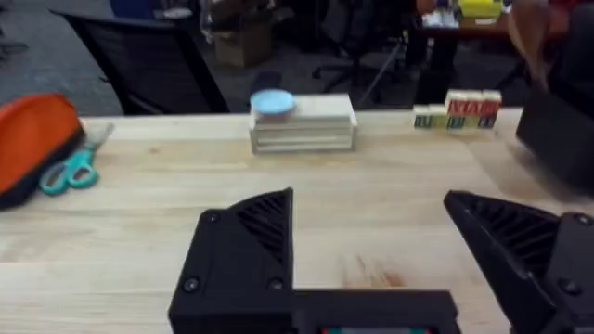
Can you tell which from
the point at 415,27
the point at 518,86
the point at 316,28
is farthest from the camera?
the point at 316,28

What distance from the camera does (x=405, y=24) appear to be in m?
1.54

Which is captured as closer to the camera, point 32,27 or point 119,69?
point 119,69

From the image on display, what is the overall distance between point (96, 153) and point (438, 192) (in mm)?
587

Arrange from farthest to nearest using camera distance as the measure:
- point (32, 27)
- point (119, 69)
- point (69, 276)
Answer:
point (32, 27) > point (119, 69) > point (69, 276)

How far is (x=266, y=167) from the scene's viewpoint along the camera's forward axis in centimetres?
56.8

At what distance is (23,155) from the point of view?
0.53 metres

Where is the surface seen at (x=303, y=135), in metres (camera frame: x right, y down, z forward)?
(0.015, -0.061, 0.592)

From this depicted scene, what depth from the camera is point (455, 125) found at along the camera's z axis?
2.124 feet

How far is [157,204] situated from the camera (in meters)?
0.51

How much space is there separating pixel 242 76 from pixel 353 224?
104.35 inches

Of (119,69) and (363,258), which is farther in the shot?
(119,69)

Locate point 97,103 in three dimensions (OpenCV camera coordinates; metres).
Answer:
(-1.571, -0.536, 2.702)

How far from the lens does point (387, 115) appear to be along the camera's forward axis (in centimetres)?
69.6

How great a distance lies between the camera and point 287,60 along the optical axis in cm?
315.7

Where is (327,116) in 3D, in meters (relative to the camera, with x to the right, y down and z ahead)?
(0.057, -0.094, 0.590)

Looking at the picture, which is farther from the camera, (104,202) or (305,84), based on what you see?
(305,84)

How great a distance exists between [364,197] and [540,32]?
1.111 feet

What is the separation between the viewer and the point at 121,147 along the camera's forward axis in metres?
0.62

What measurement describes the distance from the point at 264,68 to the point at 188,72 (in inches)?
87.39

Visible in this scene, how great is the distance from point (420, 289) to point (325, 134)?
29.8 cm

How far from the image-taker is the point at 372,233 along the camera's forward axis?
455 mm

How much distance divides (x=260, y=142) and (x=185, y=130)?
6.85 inches
